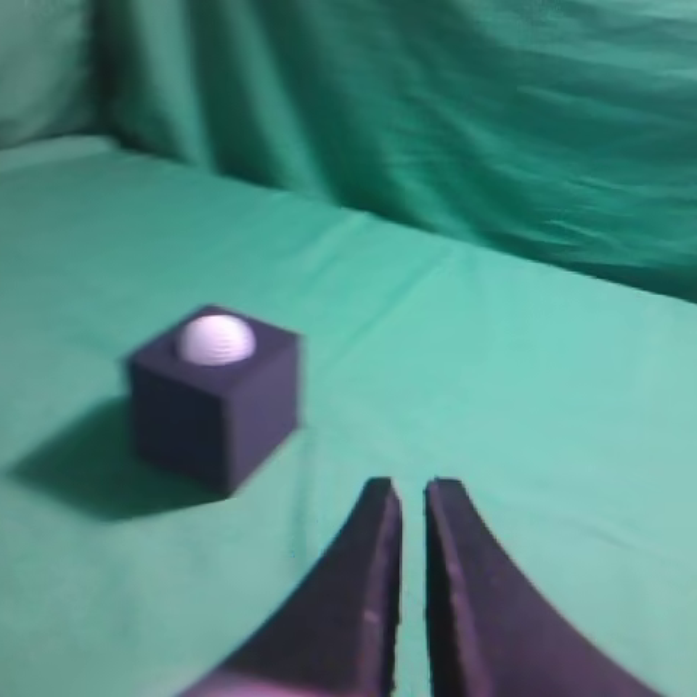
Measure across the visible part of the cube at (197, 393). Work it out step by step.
Actual size ≈ 11.8 cm
Edge pixels: (126, 370), (296, 426)
Size in pixels = √((296 - 126)² + (426 - 370)²) = 179 px
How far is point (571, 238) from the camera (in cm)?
80.2
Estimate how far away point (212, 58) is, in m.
0.916
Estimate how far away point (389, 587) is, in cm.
8.4
